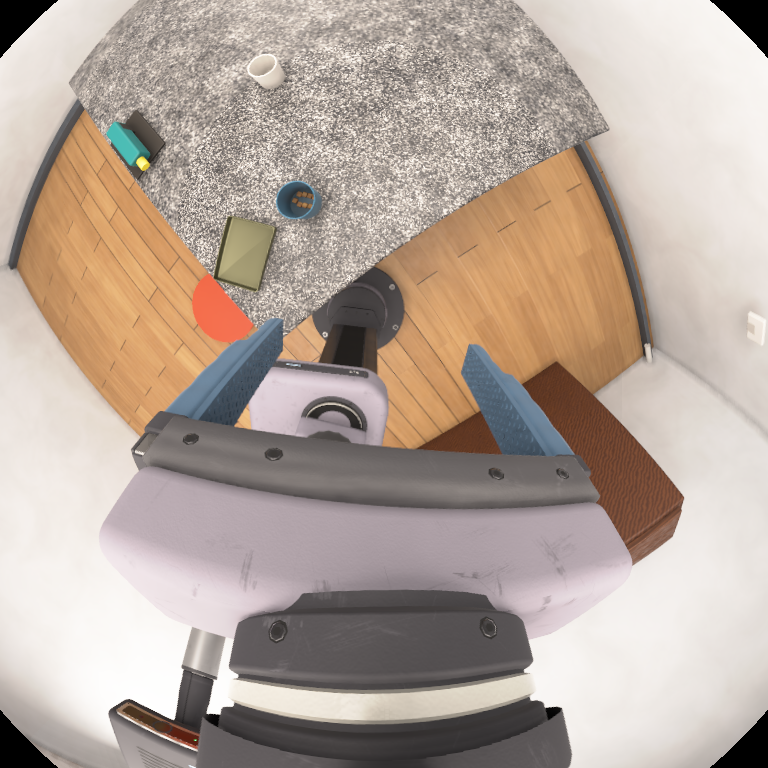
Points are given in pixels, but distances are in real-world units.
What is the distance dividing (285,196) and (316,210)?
8.3cm

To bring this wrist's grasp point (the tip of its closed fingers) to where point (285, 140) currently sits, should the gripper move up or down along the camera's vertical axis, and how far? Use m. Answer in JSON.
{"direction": "up", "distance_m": 0.578}

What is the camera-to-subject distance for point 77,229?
111.9 cm

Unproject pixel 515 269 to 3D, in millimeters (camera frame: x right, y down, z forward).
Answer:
(711, -619, 1457)

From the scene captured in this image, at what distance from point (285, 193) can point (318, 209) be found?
0.299 feet

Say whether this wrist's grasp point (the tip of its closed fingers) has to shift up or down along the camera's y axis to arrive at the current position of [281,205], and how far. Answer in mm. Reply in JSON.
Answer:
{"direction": "up", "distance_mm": 375}

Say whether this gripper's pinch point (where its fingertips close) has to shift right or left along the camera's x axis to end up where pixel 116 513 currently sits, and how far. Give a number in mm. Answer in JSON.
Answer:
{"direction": "left", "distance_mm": 50}

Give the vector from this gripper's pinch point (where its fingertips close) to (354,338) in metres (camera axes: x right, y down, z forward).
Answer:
(-0.121, -0.170, 1.087)

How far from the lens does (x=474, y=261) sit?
1441 millimetres

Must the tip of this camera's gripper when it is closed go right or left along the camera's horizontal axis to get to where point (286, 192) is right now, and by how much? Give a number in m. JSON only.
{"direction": "left", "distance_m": 0.216}

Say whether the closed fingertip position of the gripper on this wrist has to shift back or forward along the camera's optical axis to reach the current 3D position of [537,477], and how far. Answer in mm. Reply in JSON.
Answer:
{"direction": "back", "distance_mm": 130}

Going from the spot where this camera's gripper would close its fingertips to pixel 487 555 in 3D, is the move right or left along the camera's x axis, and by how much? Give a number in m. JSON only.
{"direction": "right", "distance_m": 0.027}

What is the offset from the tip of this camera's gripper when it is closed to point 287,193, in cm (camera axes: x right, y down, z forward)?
(-21.7, -41.3, 37.4)

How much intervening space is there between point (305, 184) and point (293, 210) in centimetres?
11.1

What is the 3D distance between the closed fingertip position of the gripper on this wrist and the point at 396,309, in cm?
135.9

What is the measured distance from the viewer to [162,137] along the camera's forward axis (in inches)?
19.26

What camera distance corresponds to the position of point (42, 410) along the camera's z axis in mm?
1181

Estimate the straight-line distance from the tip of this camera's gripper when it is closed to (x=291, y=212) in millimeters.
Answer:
617

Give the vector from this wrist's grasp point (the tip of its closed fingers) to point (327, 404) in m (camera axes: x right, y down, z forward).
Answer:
(-0.096, 0.063, 0.335)

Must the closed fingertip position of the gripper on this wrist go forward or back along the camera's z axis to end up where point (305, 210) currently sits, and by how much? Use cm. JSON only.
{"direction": "forward", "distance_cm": 43.8}
